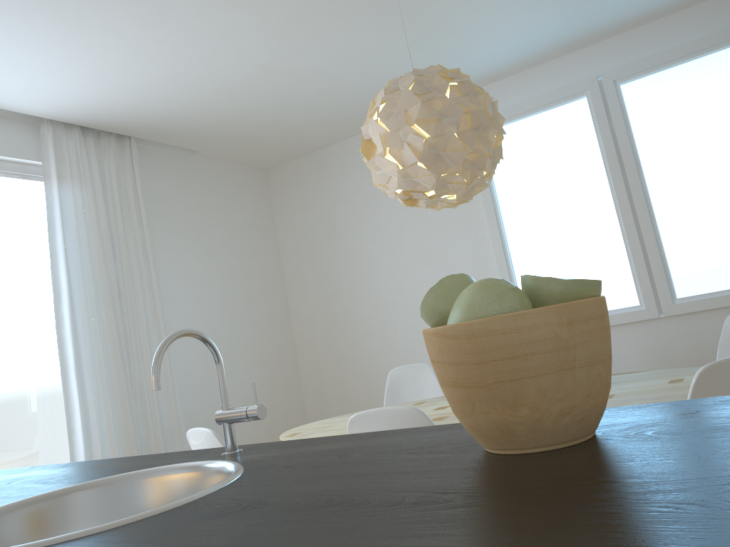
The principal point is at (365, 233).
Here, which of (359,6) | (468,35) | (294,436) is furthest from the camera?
(468,35)

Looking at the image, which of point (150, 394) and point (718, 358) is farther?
point (150, 394)

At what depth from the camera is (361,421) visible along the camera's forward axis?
1796mm

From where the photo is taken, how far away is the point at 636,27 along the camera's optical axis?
157 inches

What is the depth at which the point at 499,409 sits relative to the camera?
629 mm

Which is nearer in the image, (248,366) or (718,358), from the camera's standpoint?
(718,358)

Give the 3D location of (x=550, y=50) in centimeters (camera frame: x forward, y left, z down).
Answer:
(410, -121, -119)

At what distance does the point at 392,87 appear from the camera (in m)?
2.67

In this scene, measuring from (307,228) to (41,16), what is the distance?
287 centimetres

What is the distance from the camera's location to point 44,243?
372 centimetres

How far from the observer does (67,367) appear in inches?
138

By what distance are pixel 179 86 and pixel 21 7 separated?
1.06m

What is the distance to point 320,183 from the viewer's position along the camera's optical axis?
5.24m

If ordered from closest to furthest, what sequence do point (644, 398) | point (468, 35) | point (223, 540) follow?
point (223, 540) < point (644, 398) < point (468, 35)

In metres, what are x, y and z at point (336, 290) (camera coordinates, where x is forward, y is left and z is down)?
(5.11, 0.23, 0.46)

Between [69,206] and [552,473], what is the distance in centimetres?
374

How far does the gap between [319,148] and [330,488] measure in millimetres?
4681

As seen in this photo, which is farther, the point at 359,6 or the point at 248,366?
the point at 248,366

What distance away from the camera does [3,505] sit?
921mm

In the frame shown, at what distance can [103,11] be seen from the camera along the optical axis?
2.76 metres

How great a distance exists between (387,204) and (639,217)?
182 centimetres

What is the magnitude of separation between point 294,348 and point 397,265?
1.19 metres

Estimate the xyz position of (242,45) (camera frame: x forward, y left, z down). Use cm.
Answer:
(329, 64, -98)
